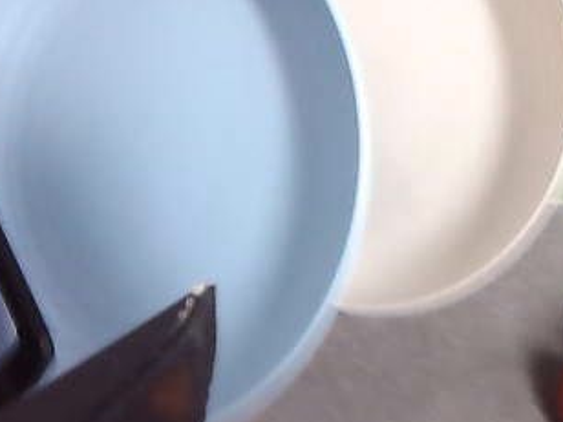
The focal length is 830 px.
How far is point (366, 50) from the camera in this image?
1.243ft

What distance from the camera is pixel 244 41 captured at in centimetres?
30.7

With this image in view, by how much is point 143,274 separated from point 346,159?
97 mm

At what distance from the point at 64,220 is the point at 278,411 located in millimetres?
130

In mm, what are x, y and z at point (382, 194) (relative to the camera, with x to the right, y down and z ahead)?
(46, -7, 373)

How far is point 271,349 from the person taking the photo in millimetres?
275

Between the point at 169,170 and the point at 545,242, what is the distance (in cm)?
27.7

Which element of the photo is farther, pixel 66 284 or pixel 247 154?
pixel 66 284

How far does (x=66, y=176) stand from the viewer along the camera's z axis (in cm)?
34.4

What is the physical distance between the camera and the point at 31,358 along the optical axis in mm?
307

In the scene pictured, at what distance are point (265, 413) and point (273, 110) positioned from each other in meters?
0.155

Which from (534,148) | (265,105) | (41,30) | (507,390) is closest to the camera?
(265,105)

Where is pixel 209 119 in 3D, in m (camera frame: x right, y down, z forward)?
(-0.027, -0.034, 0.315)

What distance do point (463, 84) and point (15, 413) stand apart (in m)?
0.290

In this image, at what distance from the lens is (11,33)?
351mm

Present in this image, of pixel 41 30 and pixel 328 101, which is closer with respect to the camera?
pixel 328 101

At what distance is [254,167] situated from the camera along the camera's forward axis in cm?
30.5

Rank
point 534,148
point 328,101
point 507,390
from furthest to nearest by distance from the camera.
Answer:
point 507,390, point 534,148, point 328,101

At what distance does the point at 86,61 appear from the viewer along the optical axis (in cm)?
34.0

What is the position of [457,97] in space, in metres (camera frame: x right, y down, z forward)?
(0.077, -0.050, 0.356)

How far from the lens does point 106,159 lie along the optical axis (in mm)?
335

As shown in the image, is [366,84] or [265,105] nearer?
[265,105]

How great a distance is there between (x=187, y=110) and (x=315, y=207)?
0.069 meters
